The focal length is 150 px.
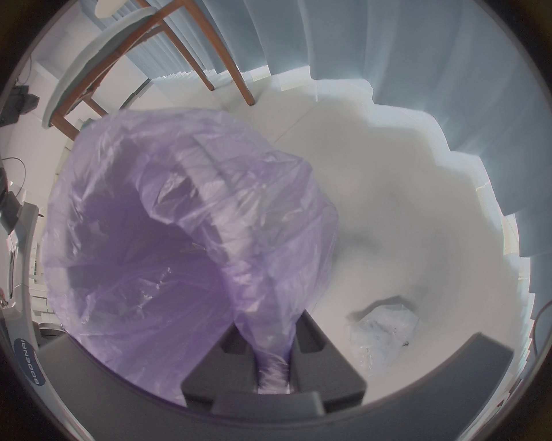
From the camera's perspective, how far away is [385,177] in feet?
0.843

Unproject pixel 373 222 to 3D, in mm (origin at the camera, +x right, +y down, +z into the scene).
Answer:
(181, 4, 246)

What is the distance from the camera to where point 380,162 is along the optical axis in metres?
0.266

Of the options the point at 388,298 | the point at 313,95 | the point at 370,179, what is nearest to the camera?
the point at 388,298

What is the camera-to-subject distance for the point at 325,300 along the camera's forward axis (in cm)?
23.6

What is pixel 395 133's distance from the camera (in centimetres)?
27.0

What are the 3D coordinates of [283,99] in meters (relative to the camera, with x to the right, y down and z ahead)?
(0.025, -0.377, 0.385)

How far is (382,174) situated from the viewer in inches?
10.25

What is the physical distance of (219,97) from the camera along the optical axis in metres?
0.491

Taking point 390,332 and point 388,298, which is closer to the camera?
point 390,332

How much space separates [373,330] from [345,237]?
16.2cm

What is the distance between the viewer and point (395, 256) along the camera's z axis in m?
0.220

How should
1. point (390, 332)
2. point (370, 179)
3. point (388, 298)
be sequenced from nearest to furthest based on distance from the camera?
point (390, 332)
point (388, 298)
point (370, 179)

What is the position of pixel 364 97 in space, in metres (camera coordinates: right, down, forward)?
(0.260, -0.361, 0.314)

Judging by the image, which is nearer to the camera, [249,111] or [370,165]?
[370,165]

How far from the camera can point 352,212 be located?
26.1 cm

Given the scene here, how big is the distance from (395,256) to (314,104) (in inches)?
16.88

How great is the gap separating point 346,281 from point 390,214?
5.96 inches

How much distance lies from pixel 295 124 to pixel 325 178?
181mm

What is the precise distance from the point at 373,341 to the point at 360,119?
18.40 inches

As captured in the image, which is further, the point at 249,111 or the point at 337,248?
the point at 249,111

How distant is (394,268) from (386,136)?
29.8 cm

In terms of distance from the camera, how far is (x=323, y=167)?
0.297 metres
